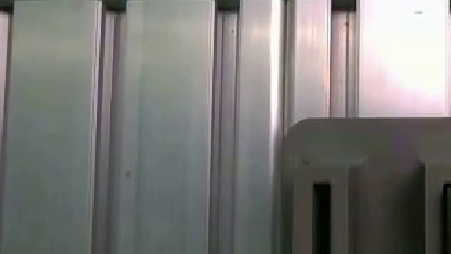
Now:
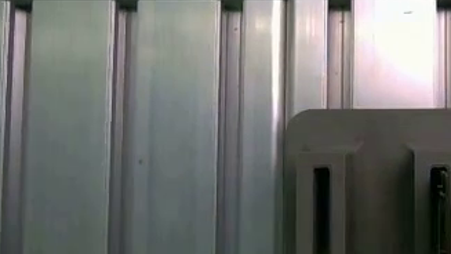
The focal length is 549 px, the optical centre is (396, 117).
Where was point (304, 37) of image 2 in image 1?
[305, 40]
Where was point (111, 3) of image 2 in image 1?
[97, 3]
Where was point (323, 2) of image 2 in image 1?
[326, 1]
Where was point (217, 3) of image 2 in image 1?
[211, 3]
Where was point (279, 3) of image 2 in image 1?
[278, 3]
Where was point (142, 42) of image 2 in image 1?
[131, 44]
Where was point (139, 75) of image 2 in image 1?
[128, 80]
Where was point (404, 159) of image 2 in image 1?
[414, 173]
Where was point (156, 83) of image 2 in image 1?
[145, 89]
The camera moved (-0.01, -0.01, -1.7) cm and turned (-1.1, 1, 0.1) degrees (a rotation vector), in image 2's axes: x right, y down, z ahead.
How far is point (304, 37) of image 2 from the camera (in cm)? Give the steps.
In image 1: (305, 40)
Lens distortion: small
With the camera's turn undone = (305, 40) rotated by (1.1, -1, -0.1) degrees = (295, 29)
Shift in x = 295 - 304 = -9 px, too small to triangulate
Depth by eye: about 19.6 cm
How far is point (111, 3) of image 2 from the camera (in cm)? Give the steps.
In image 1: (97, 3)
Lens distortion: small
With the camera's turn undone = (97, 3) rotated by (1.1, -1, -0.1) degrees = (83, -9)
Shift in x = 83 - 111 = -28 px
Pixels from centre = 83 - 396 = -313 px
Depth = (focal length * move right - pixels from centre * move ahead) / shift = (549 * (-0.01) - (-313) * (-1.7)) / (-28) = (-5.49 - 532.1) / (-28) = -537.59 / (-28) = 19.2 cm
